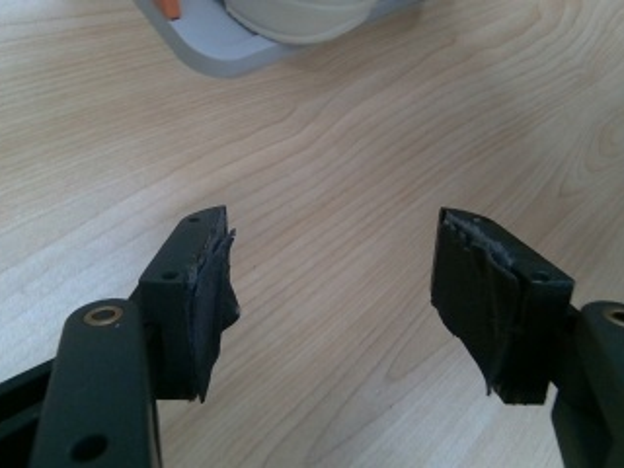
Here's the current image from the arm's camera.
<question>Estimate the distance from the camera to the spot at (387, 377).</question>
<answer>It's roughly 18.2 cm from the lens.</answer>
<question>Tell me the distance between the spot at (387, 377) and the spot at (521, 192).</question>
<answer>They're about 15.8 cm apart.</answer>
<question>distance camera the spot at (414, 295)</question>
<answer>The camera is 20.4 cm from the spot at (414, 295).</answer>
<question>How far from the camera would you say the spot at (459, 326) is?</question>
<answer>Depth: 9.6 cm.</answer>
<question>Is the spot at (537, 190) more distant from the camera than 63 cm?</question>
<answer>Nope.</answer>
<question>Estimate, in the real 3D scene, the distance from the spot at (414, 295) to the spot at (467, 153).</question>
<answer>Around 10.7 cm.</answer>
<question>What's the distance from my viewpoint to the spot at (467, 153)?</question>
<answer>The spot at (467, 153) sits about 26.2 cm away.</answer>
<question>Guess how far the spot at (521, 192) is from the lens.</question>
<answer>Looks like 26.9 cm.</answer>
